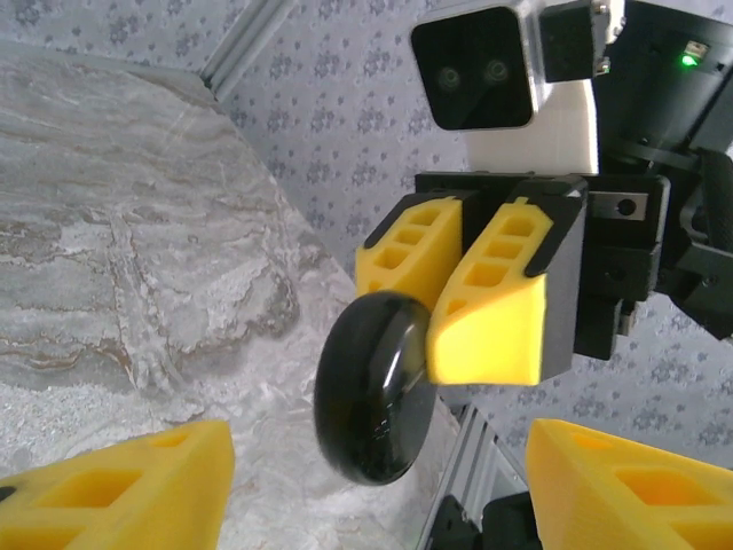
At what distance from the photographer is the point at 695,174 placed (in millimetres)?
197

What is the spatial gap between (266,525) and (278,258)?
0.331 meters

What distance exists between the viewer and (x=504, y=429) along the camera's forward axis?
2.530ft

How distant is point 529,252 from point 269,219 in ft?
1.851

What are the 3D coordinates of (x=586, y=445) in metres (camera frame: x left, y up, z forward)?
(-0.038, -0.029, 0.075)

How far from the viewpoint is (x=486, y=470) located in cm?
69.2

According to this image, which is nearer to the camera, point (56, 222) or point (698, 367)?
point (56, 222)

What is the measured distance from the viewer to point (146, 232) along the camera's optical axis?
0.473m

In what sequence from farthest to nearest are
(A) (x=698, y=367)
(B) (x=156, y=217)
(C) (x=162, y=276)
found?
(A) (x=698, y=367) > (B) (x=156, y=217) > (C) (x=162, y=276)

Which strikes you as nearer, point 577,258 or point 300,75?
point 577,258

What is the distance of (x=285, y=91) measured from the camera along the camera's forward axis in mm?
754

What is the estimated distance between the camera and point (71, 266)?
39.3cm

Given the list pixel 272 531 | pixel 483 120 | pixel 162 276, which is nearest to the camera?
pixel 483 120

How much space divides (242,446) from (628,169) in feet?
1.247

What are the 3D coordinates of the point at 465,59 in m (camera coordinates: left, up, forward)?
(-0.032, 0.068, 0.141)

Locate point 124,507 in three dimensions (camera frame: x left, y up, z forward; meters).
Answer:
(0.032, -0.031, 0.060)

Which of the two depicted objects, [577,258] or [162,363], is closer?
[577,258]

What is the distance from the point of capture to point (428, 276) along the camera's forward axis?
136mm

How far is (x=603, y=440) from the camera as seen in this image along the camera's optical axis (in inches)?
2.99

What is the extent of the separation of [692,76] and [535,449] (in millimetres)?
180

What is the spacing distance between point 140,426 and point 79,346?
8.2 centimetres

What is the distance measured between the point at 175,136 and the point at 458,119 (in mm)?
540

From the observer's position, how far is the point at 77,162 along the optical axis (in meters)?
0.456
